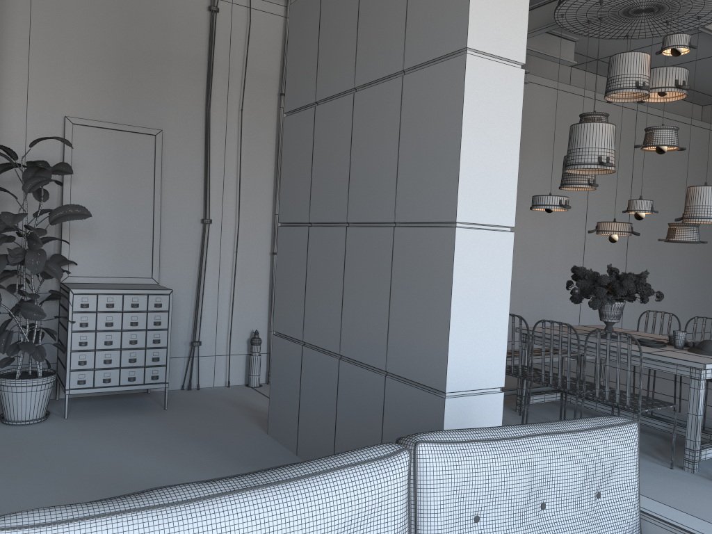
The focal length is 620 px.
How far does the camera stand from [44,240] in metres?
4.80

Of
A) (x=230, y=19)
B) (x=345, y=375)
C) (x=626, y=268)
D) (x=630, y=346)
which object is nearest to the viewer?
(x=345, y=375)

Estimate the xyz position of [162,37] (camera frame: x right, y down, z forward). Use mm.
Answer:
(-1781, -2107, 5670)

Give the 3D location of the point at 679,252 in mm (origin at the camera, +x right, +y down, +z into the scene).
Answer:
(5333, -246, 10160)

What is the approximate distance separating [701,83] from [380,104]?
8335 millimetres

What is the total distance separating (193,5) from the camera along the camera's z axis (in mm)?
5797

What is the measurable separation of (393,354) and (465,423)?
0.54m

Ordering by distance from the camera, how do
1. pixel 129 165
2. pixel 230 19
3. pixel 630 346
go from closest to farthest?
pixel 630 346, pixel 129 165, pixel 230 19

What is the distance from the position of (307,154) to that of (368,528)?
3094 mm

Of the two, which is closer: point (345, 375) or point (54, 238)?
point (345, 375)

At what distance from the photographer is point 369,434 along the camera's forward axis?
351 centimetres

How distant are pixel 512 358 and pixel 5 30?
4974 mm

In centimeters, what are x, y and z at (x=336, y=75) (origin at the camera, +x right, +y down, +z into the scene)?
(-13, -123, 396)

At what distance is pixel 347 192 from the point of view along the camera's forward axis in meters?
3.80

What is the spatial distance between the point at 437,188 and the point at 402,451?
1677 mm

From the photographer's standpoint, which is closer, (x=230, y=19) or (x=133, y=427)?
(x=133, y=427)

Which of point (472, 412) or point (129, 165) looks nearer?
point (472, 412)

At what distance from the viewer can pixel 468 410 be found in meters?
3.04

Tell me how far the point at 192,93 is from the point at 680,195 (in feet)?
26.5

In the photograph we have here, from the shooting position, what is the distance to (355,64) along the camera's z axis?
3.76 m

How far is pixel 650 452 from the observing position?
4808 millimetres

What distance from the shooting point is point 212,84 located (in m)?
5.94

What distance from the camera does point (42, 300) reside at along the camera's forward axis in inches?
208
